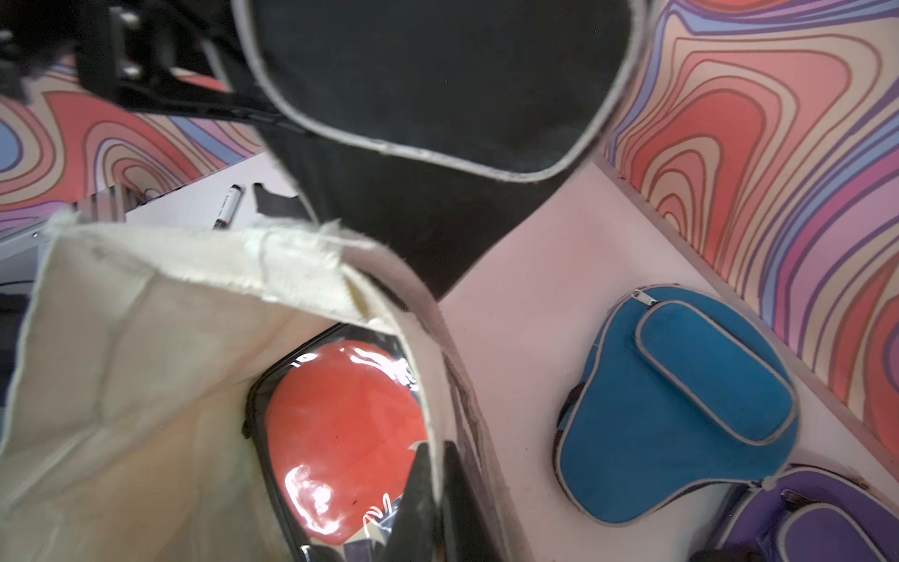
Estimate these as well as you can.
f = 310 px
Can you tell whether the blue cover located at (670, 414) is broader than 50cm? no
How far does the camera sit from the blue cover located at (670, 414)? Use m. 0.330
